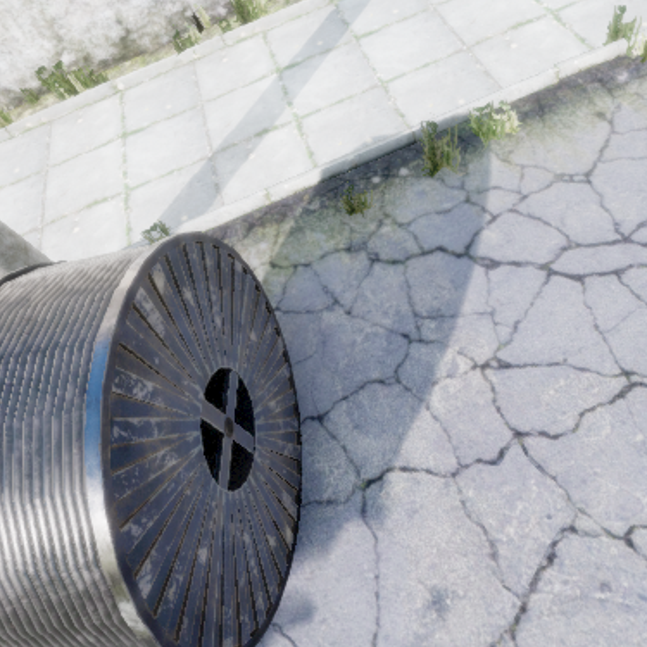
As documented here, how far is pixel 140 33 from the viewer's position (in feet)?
24.1

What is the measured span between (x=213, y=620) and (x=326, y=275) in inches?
107

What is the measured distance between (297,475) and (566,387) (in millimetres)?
1882

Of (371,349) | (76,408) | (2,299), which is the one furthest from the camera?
(371,349)

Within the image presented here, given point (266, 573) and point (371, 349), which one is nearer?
point (266, 573)

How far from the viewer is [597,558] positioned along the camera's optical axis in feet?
10.2

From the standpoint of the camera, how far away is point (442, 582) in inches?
131

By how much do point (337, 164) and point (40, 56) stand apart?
4.85 m

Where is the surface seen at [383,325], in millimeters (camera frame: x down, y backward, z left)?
(-4, -4272, -489)

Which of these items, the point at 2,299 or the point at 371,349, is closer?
the point at 2,299

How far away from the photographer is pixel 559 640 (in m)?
3.01

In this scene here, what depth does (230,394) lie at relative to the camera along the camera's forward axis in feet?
10.3

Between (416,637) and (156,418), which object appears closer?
(156,418)

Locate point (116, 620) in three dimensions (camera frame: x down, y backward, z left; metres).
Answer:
(1.05, -2.22, 0.73)

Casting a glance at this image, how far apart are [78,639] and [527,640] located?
2.20 metres

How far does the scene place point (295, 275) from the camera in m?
4.79

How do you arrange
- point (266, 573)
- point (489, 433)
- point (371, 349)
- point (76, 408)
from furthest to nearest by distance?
point (371, 349)
point (489, 433)
point (266, 573)
point (76, 408)

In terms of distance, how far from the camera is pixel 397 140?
5035 mm

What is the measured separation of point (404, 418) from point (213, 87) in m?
4.89

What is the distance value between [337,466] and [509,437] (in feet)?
3.83

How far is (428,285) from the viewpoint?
431 cm

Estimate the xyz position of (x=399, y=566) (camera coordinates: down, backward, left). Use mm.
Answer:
(1432, -3450, -478)

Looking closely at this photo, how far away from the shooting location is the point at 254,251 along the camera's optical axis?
5.09 meters
